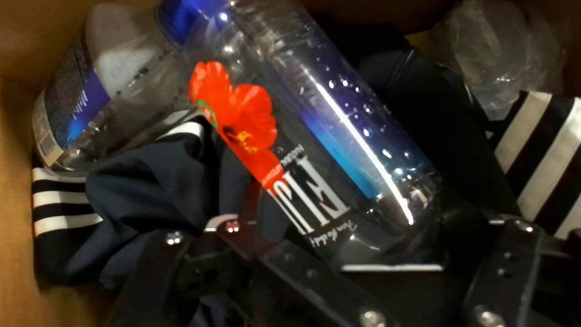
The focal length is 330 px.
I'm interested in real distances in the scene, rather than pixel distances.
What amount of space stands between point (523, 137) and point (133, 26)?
0.20 metres

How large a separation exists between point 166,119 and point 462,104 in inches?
6.48

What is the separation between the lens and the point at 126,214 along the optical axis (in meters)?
0.21

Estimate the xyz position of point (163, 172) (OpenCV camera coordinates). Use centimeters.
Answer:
(-7.7, 0.5, 19.7)

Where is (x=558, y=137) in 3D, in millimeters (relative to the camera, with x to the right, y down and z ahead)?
(124, -12, 156)

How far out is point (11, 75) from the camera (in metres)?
0.23

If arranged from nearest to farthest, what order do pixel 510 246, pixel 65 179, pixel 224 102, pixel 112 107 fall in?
pixel 510 246
pixel 224 102
pixel 112 107
pixel 65 179

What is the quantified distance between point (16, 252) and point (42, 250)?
1.4cm

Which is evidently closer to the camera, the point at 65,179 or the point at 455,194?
the point at 455,194

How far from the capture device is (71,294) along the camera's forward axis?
0.25 meters

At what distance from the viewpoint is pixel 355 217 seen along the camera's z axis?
0.14 metres

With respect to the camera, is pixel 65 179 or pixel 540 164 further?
pixel 65 179

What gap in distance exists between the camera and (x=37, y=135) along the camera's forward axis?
0.22 meters

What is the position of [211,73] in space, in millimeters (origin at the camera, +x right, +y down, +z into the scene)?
(-35, -39, 142)

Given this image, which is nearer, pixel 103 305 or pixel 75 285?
pixel 75 285

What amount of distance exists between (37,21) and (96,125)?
63mm

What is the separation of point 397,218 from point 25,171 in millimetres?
249

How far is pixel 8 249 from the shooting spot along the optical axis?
20.7 centimetres

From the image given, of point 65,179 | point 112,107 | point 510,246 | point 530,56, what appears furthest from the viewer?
point 65,179

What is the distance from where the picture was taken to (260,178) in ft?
0.48

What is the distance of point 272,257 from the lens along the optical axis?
0.09m

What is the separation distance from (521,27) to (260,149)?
20.4cm

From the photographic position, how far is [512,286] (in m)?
0.08
